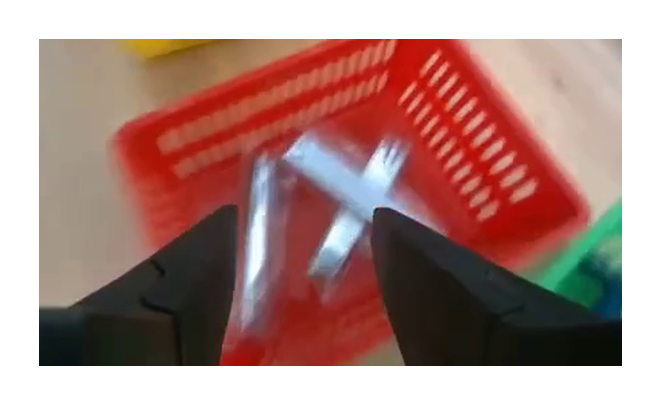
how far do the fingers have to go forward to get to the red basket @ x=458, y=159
9.8 centimeters
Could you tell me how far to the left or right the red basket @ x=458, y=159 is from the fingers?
right: 7.9 centimeters
